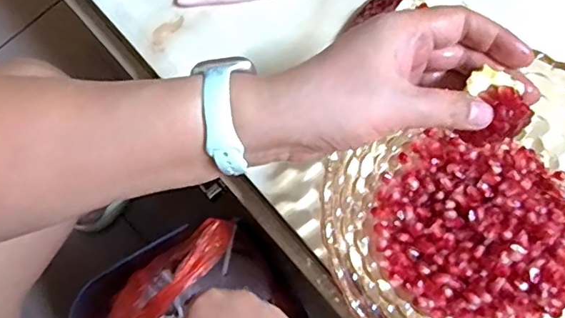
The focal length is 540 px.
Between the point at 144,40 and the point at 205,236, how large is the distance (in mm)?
191

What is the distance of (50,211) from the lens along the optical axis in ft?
1.030

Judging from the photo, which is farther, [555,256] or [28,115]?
[555,256]

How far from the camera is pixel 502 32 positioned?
0.315 metres

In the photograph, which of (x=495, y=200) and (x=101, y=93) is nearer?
(x=101, y=93)

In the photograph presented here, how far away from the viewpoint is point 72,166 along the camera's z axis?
0.292m

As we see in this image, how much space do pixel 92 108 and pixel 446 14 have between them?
20.4 cm

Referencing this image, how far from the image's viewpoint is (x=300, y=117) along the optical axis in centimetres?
28.4

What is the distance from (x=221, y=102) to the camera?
0.962ft

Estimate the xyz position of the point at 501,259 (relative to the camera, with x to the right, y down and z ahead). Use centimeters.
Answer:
(15.1, 6.9, 39.6)

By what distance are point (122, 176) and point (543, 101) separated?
0.316 m

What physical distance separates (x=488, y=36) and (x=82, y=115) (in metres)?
0.231

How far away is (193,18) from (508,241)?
30.0 cm

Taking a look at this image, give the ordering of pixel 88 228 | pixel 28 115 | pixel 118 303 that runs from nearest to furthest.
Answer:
pixel 28 115
pixel 118 303
pixel 88 228

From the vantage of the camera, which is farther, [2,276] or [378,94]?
[2,276]

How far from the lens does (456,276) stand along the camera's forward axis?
0.408m

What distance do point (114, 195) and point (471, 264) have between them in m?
0.256

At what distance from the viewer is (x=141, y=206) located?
859 millimetres

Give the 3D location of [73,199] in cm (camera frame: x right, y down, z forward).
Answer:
(-12.2, 2.3, 31.0)

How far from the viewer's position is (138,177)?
1.003 ft

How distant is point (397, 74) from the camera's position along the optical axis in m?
0.287

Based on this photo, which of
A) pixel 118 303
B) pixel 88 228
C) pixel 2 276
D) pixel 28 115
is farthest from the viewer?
pixel 88 228

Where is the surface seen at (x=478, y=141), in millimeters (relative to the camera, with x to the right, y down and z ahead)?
(115, -11, 331)
